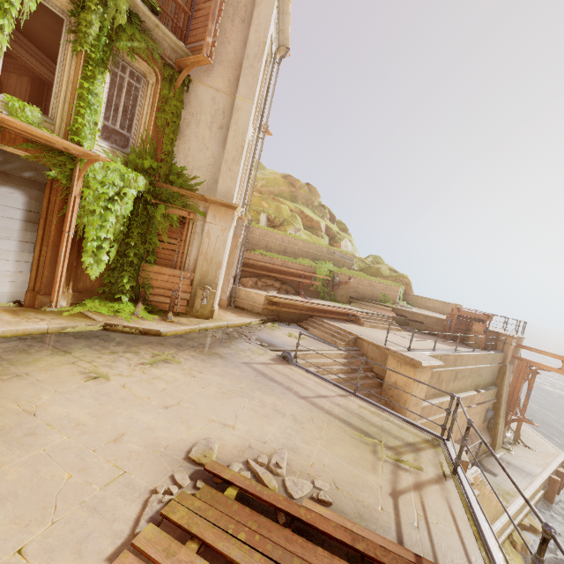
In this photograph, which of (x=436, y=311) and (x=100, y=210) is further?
(x=436, y=311)

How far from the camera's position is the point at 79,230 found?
822cm

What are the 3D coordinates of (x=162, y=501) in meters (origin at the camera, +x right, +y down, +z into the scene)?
(-1.32, 2.42, 3.11)

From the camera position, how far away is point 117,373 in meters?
5.72

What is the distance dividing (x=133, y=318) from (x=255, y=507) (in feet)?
23.3

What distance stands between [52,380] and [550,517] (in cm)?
2500

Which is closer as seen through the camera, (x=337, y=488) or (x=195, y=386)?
(x=337, y=488)

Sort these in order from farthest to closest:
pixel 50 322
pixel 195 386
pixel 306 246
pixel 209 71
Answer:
1. pixel 306 246
2. pixel 209 71
3. pixel 50 322
4. pixel 195 386

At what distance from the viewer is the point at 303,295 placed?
1662 centimetres

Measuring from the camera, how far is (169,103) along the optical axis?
9.69 m

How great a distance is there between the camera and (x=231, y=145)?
419 inches

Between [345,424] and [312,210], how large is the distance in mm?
27326

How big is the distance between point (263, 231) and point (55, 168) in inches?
428

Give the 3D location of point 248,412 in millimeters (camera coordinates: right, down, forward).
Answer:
(-644, 2485, 5355)

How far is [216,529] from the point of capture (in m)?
2.88

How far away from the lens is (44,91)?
457 inches

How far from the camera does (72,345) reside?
21.4 feet

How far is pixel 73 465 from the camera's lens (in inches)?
133

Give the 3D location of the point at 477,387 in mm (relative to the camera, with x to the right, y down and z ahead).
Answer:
(10702, 5774, 15461)

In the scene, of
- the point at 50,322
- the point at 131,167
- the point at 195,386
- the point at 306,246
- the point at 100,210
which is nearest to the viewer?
the point at 195,386

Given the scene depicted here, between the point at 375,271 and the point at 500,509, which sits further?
the point at 375,271

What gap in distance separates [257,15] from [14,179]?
980 centimetres

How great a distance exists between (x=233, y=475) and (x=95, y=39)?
1083cm
